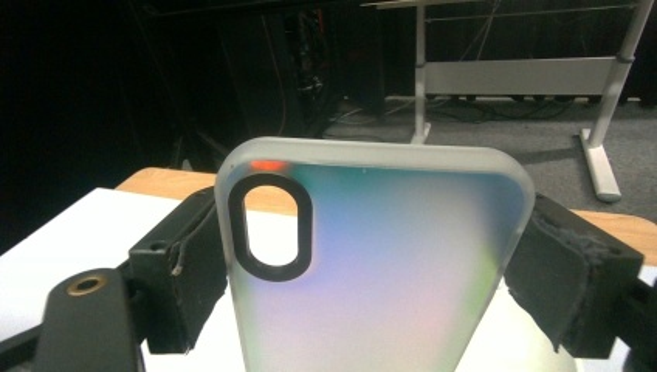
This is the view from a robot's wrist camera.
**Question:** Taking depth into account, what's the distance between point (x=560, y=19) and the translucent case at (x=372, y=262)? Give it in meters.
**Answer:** 1.87 meters

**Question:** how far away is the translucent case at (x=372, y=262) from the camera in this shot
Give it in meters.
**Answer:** 0.08 meters

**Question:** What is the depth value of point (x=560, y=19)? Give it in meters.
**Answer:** 1.46 meters

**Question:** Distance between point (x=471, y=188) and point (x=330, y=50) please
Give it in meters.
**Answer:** 2.10 meters

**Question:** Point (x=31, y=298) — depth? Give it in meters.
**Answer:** 0.40 meters

